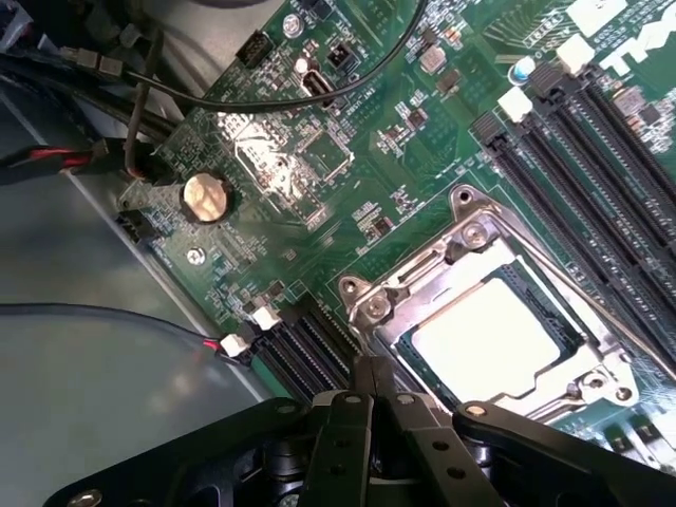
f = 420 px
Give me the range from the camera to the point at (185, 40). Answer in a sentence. The camera is separated from the point at (185, 40) by 0.179 m.
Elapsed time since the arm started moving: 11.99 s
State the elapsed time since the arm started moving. 11.99 s
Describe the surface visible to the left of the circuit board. It is a smooth, grey, slightly shiny surface that looks like metal.
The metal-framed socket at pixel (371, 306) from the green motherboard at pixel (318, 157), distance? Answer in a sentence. A string stretched from the metal-framed socket at pixel (371, 306) to the green motherboard at pixel (318, 157) would measure 0.062 m.
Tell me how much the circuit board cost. Can't tell from the photo.
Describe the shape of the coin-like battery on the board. It is round and flat, like a disc.
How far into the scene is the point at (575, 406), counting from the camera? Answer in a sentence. The photo places the point at (575, 406) at a depth of 0.156 m.
